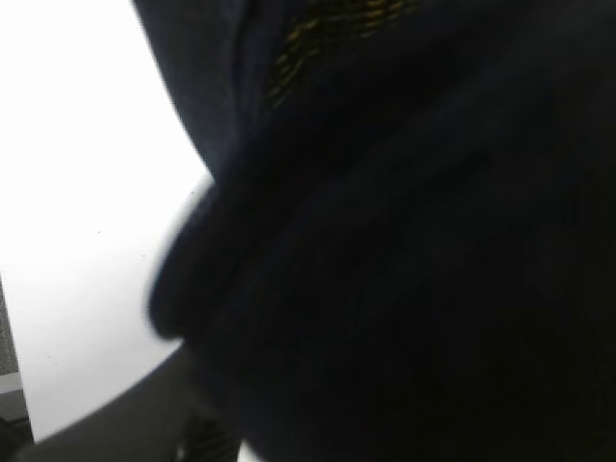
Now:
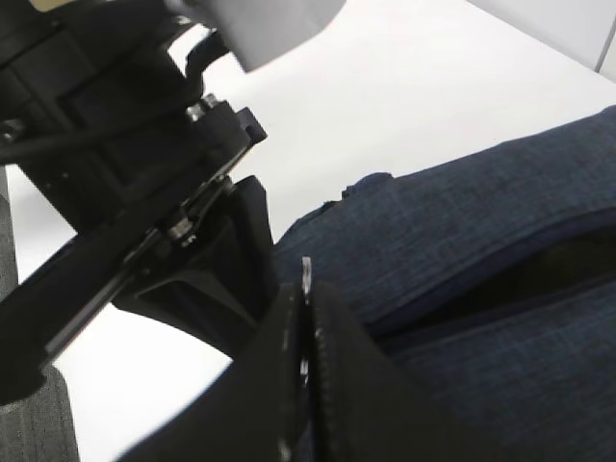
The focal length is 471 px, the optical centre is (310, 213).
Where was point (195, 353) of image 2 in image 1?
[140, 93]
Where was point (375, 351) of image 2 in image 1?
on the gripper
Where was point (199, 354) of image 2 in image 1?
[145, 93]
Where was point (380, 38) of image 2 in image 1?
out of view
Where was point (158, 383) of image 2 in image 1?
[88, 134]
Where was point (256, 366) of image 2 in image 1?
on the gripper
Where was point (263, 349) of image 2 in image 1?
on the gripper
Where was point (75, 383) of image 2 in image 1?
out of view
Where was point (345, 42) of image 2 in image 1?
out of view
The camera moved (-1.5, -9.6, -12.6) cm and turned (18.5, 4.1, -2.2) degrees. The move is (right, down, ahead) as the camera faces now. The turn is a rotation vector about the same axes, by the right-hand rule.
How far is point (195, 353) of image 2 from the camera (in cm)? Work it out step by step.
In image 1: (140, 93)
Lens distortion: small
With the camera's turn undone = (140, 93) rotated by (-18.5, -4.1, 2.2) degrees = (108, 239)
Disparity in y = 239 - 353 = -114 px
Pixels from centre = 239 - 213 = 26 px
Depth = (focal length × move down - pixels from centre × move ahead) / disparity = (471 × (-9.6) - 26 × (-12.6)) / (-114) = (-4521.6 - (-327.6)) / (-114) = -4194 / (-114) = 36.8 cm
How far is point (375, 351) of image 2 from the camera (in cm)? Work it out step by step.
In image 1: it moves with the camera, so can't triangulate
Depth by eye ≈ 8.5 cm
